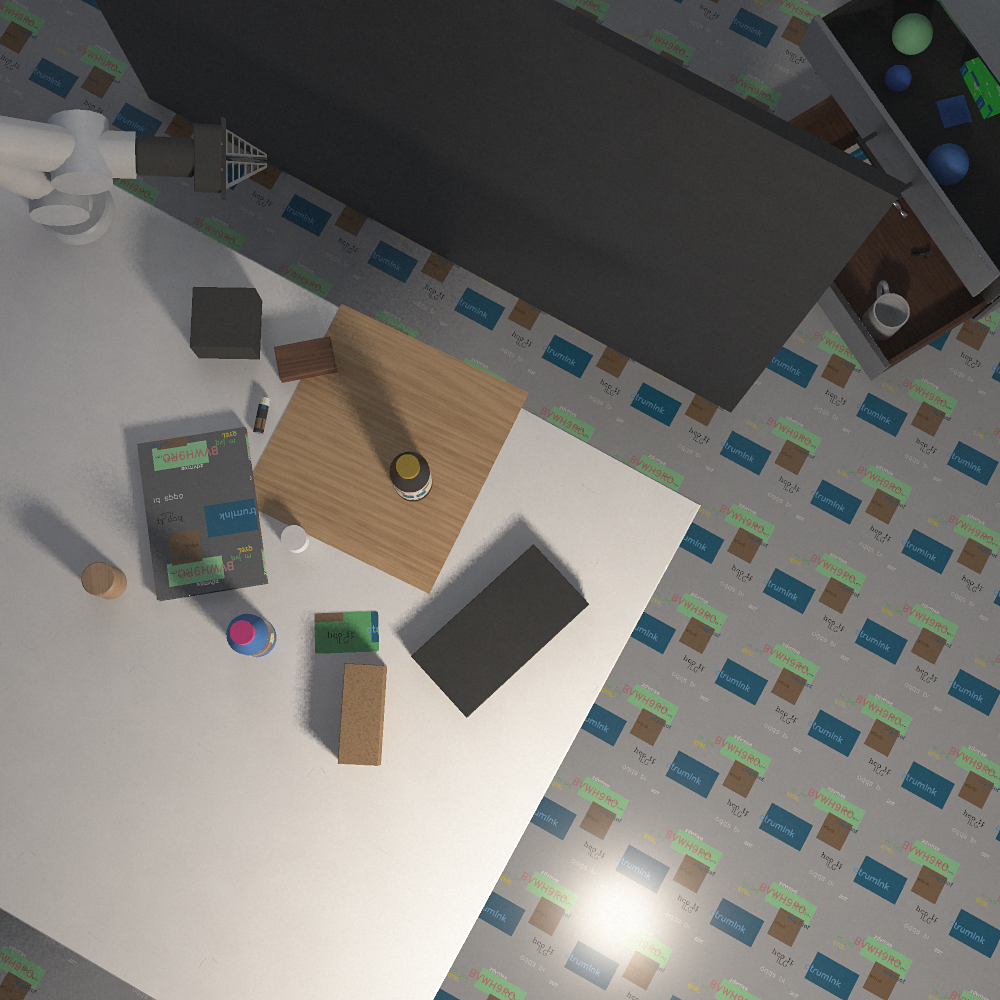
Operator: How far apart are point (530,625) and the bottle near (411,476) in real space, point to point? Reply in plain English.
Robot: The vector from point (530,625) to the bottle near (411,476) has a length of 0.26 metres.
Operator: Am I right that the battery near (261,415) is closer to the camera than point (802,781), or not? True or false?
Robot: true
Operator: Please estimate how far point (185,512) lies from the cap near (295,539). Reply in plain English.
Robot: The distance from point (185,512) to the cap near (295,539) is 0.16 metres.
